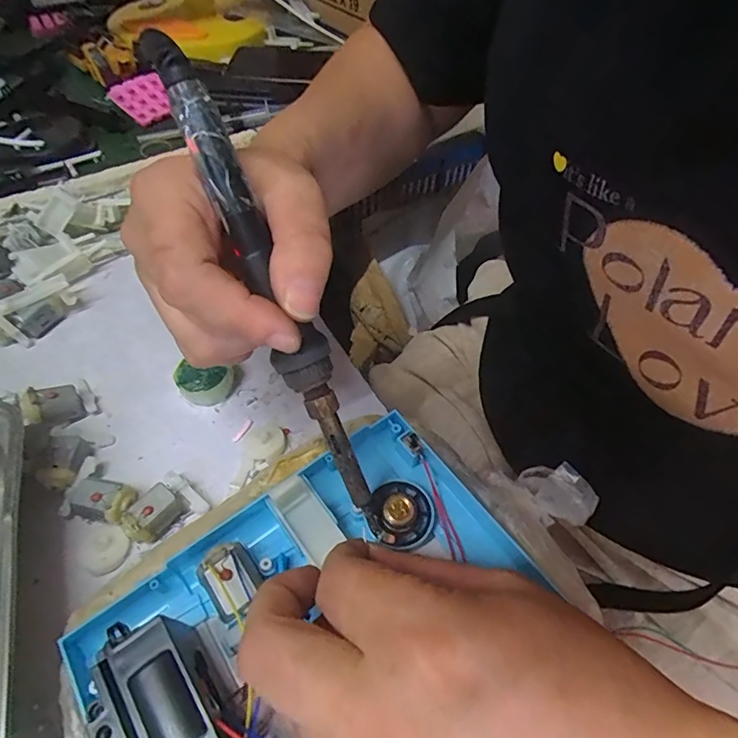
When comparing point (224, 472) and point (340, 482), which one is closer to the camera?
point (340, 482)

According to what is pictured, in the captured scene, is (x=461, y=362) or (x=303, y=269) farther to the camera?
(x=461, y=362)

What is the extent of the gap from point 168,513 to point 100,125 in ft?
1.335

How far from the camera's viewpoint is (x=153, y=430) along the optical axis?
0.280 m

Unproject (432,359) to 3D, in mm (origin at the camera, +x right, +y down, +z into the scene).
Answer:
(50, -7, 380)

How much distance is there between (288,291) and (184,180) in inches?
2.15

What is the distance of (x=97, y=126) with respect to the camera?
460 mm

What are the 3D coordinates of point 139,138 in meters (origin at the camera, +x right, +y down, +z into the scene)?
(-0.218, -0.219, 0.456)

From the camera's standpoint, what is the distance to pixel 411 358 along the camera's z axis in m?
0.385

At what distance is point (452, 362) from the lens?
0.373 m

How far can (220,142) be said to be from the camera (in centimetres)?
16.7

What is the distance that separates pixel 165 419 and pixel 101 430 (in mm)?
35

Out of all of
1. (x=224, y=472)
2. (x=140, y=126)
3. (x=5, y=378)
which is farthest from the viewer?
(x=140, y=126)

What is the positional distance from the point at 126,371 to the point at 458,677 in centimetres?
26.7

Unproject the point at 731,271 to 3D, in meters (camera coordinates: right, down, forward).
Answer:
(0.112, -0.030, 0.148)

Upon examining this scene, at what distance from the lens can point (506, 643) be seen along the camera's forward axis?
0.122 metres

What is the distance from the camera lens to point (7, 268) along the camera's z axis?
0.345 metres

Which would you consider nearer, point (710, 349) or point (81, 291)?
point (710, 349)

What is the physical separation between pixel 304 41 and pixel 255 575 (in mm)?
635

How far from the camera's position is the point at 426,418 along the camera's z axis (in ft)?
1.127

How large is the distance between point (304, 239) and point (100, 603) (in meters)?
0.165

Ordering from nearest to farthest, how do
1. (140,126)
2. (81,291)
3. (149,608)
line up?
(149,608), (81,291), (140,126)

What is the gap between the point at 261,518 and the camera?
213 millimetres
